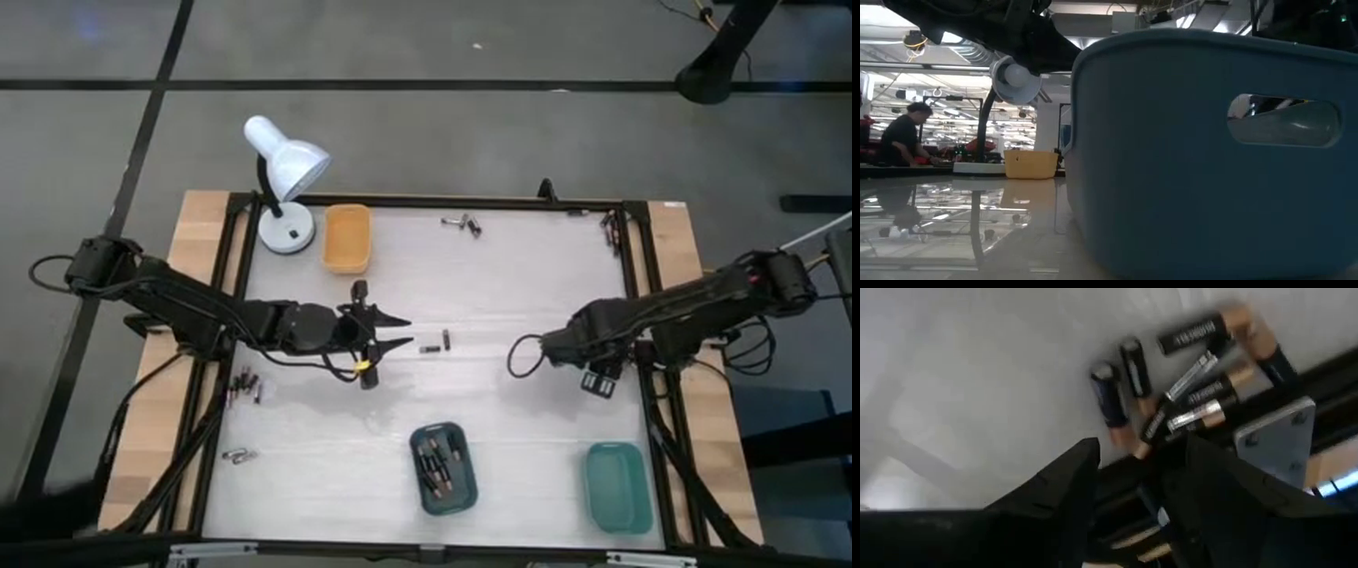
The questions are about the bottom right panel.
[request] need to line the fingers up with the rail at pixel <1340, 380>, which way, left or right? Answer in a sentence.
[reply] Compared with the jaws, the rail at pixel <1340, 380> is off to the right.
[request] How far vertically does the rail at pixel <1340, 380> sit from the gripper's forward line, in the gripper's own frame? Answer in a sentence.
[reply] In the tool frame, the up-or-down offset from the tool line to the rail at pixel <1340, 380> is 0.3 in up.
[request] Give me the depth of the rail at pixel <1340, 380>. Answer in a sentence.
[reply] Relative to the camera, the rail at pixel <1340, 380> sits at a depth of 7.0 in.
